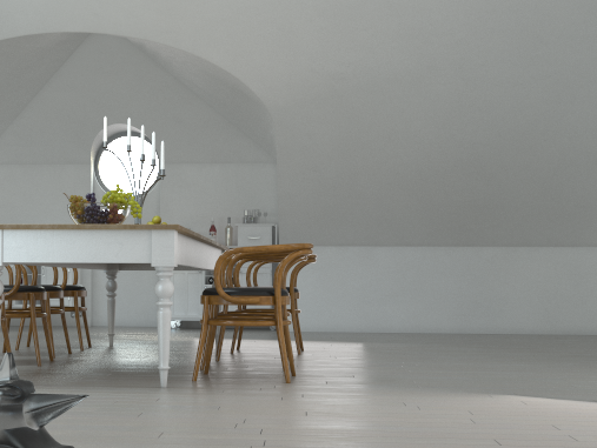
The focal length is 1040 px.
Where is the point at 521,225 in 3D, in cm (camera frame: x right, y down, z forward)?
(223, 2, 1083)

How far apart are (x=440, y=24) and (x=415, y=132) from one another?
126 cm

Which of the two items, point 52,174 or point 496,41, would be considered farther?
point 52,174

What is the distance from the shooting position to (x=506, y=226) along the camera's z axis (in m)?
10.8

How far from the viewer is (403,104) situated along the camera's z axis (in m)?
9.53

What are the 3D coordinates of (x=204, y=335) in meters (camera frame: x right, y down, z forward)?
(-0.49, 0.59, 5.43)

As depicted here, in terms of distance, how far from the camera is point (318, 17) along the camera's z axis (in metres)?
8.76

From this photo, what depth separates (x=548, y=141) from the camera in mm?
9904

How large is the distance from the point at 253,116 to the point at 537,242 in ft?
10.6

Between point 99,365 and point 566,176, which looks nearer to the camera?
point 99,365

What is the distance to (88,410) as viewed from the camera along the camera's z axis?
4.08m

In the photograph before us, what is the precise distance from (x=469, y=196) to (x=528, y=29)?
82.3 inches

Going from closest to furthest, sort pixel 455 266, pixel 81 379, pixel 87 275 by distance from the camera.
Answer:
pixel 81 379 < pixel 455 266 < pixel 87 275

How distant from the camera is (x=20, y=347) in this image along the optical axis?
26.0ft

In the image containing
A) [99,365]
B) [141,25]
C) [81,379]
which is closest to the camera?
[81,379]

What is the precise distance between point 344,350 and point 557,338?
3180 mm

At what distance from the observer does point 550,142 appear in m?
9.91

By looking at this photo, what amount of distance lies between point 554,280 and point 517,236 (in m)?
0.61

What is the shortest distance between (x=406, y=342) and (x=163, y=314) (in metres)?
4.54

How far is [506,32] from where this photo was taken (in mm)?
8915

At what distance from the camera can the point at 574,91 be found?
30.9 ft

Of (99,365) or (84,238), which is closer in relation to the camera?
(84,238)

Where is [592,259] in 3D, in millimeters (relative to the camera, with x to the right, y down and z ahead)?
(3006, 374, 11086)
